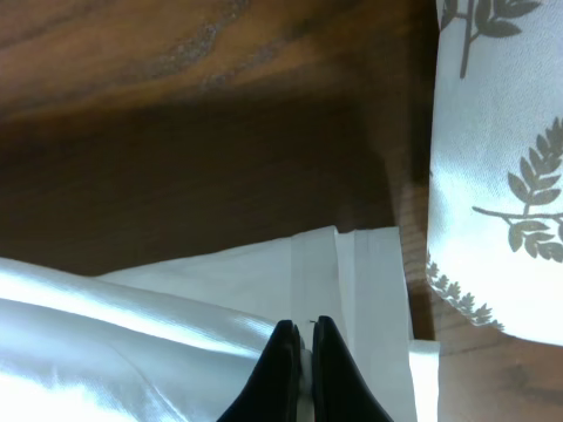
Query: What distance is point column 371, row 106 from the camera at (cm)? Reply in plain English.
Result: In this image, the depth of point column 371, row 106 is roughly 16.4 centimetres.
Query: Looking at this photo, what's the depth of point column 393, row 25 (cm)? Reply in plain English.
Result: In camera coordinates, point column 393, row 25 has a depth of 15.3 centimetres.
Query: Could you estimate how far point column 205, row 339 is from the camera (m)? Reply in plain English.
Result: Point column 205, row 339 lies at roughly 0.197 metres from the camera.
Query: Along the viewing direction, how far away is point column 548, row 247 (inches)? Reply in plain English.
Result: Relative to the camera, point column 548, row 247 sits at a depth of 4.8 inches.
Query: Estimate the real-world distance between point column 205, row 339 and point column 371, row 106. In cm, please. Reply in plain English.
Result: In the real scene, point column 205, row 339 and point column 371, row 106 are separated by 14.0 centimetres, point to point.
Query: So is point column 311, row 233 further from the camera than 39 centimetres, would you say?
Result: No.
